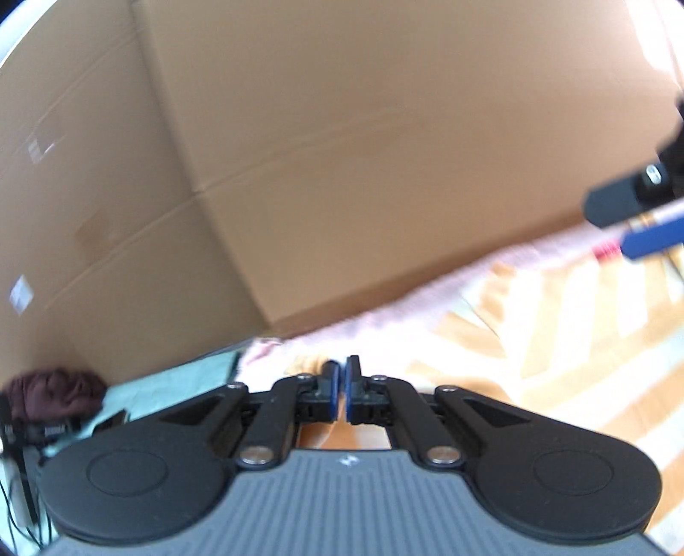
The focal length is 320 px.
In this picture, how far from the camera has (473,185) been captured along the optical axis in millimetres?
257

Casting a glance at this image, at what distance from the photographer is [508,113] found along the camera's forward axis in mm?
227

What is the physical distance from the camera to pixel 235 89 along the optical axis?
18.9 cm

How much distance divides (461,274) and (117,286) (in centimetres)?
36.0

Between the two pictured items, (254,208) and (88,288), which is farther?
(88,288)

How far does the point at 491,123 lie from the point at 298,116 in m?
0.162

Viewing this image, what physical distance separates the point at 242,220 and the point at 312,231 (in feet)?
0.184

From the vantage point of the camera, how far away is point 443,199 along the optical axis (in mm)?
258

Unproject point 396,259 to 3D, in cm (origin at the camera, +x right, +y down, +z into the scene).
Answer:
(3.8, -2.2, 27.6)

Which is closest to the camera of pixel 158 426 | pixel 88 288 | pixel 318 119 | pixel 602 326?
pixel 158 426

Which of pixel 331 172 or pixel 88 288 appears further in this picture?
pixel 88 288

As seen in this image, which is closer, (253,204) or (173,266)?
(253,204)

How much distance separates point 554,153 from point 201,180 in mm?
321

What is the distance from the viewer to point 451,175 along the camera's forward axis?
249mm

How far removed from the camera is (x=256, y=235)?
0.791 feet

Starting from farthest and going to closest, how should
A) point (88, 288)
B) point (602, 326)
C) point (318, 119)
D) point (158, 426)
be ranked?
point (88, 288)
point (318, 119)
point (602, 326)
point (158, 426)

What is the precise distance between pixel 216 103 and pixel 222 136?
0.027 meters

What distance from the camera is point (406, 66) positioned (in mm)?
201

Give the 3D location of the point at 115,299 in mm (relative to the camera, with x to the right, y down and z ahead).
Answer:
(-271, 16, 288)

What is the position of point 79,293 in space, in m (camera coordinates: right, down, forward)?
(-0.330, 0.010, 0.277)

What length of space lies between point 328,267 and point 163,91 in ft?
0.666

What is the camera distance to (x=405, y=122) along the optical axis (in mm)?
223

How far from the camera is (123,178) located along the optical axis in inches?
9.19
